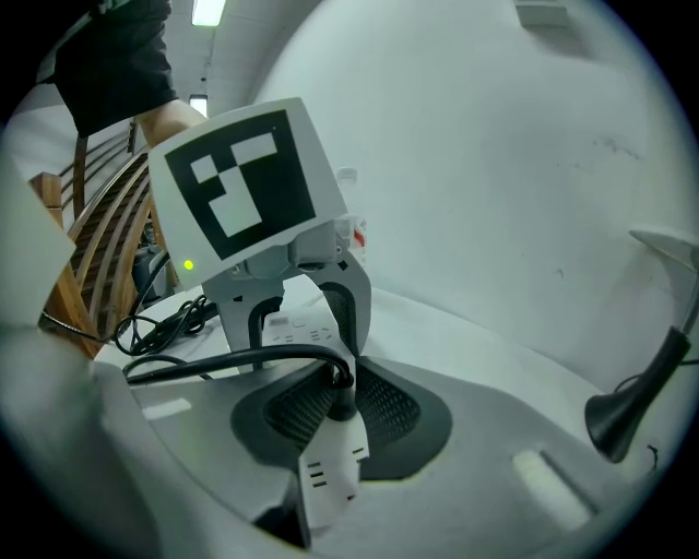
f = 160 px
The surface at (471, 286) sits 23.1 centimeters from the camera.
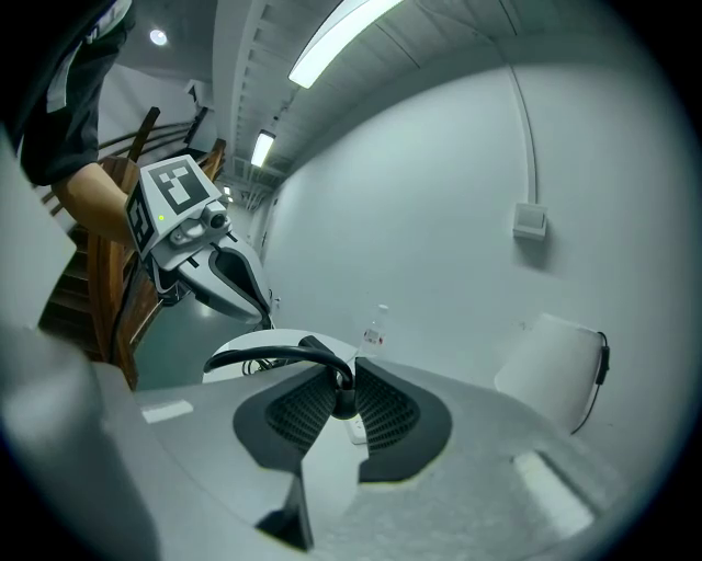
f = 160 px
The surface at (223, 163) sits 256.5 centimeters from the camera.
